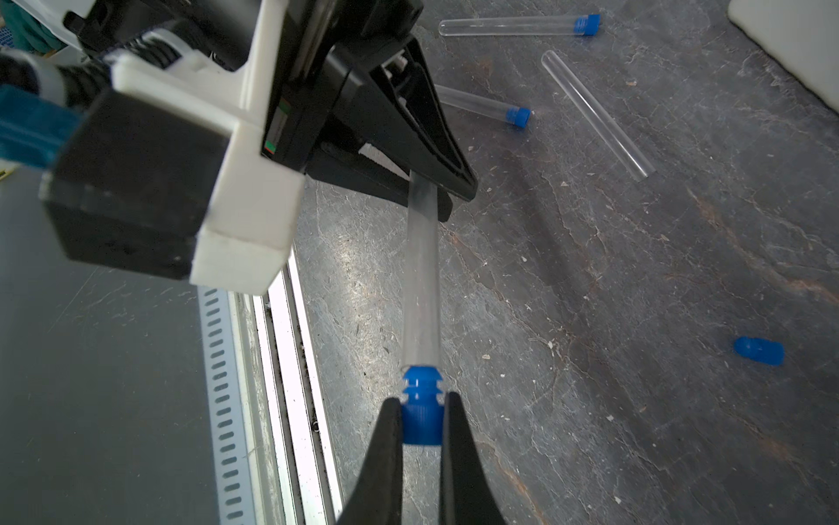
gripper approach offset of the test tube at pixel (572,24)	30.4 centimeters.
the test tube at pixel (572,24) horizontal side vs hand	Right.
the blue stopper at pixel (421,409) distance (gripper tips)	1.1 centimeters.
